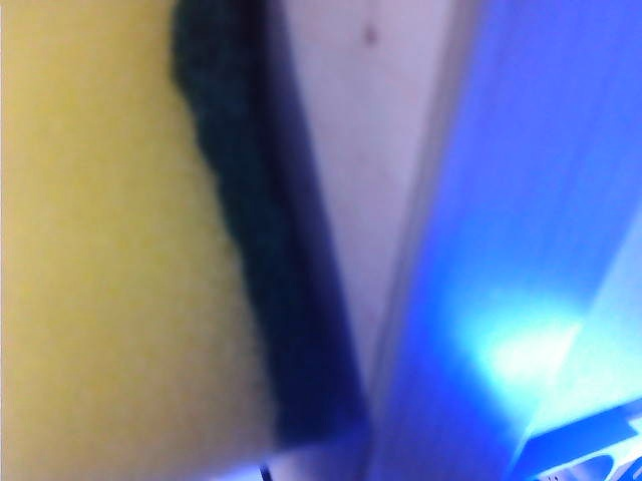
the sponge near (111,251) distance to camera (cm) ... 9.2
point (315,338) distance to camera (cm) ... 11.0
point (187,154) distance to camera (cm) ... 9.4
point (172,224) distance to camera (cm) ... 9.6
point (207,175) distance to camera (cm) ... 9.6
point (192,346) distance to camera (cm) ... 10.2
